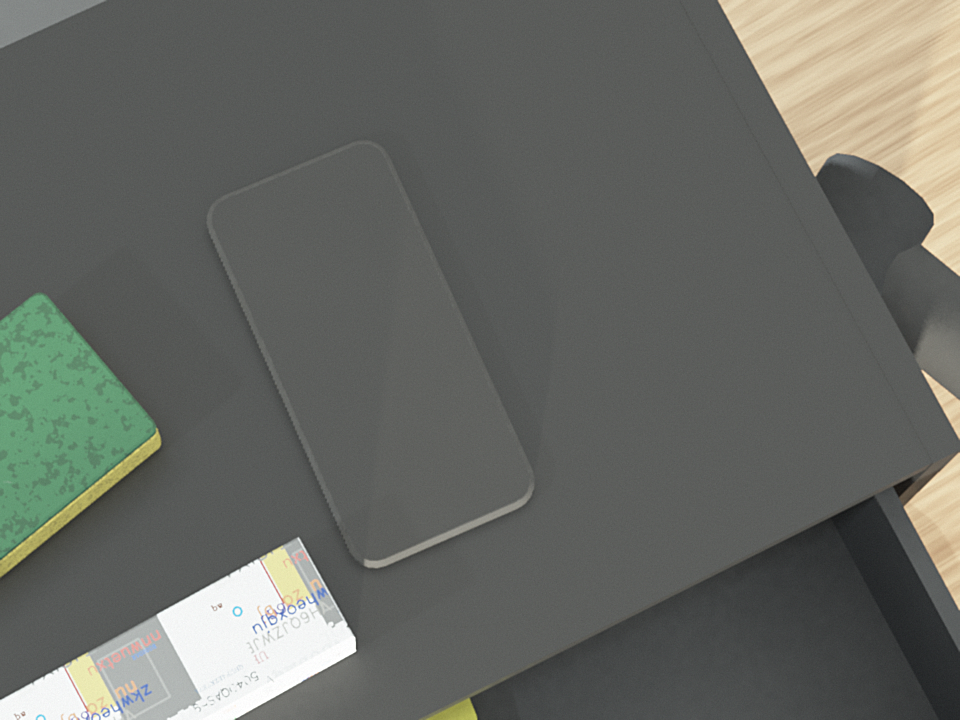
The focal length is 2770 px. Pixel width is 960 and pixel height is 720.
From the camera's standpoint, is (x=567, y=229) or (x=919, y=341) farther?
(x=919, y=341)

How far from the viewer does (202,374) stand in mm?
1067

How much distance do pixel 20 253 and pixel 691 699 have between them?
0.339 metres

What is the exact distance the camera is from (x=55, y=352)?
1.037 metres

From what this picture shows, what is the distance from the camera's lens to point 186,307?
107.3 centimetres

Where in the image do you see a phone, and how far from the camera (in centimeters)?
(370, 353), 106.3 centimeters

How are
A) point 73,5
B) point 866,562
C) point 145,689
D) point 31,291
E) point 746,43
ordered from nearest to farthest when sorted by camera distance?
point 145,689 < point 31,291 < point 866,562 < point 746,43 < point 73,5

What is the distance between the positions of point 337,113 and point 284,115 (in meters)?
0.021

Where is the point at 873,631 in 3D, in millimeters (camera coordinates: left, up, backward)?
(-168, -116, -1181)

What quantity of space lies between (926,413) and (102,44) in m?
0.354

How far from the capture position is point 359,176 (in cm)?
108.0

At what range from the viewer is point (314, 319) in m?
1.066

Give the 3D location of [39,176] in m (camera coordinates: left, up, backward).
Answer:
(0.172, 0.072, -1.083)

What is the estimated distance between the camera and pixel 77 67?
109.4 cm

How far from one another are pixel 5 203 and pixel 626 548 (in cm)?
27.6

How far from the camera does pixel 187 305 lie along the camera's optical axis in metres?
1.074

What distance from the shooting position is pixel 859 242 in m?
1.268

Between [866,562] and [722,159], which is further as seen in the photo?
[866,562]
